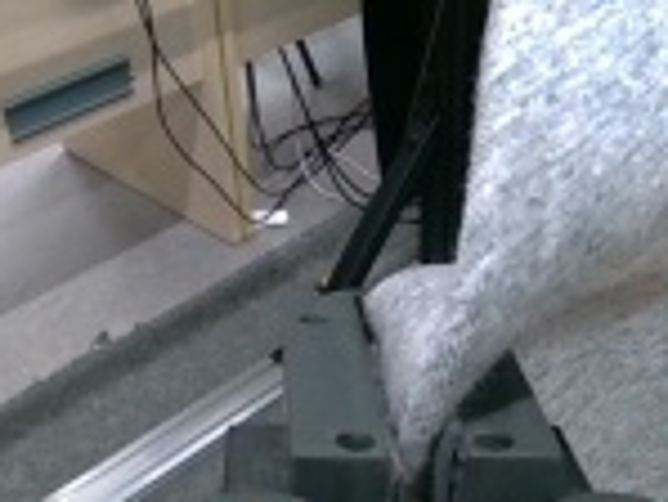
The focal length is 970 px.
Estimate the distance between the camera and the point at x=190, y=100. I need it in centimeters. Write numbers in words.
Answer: One hundred fifty-nine centimetres.
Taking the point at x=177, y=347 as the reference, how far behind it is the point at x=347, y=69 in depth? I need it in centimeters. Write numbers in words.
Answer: Eighty-four centimetres.
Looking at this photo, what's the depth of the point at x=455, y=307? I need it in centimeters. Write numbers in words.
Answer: Nine centimetres.
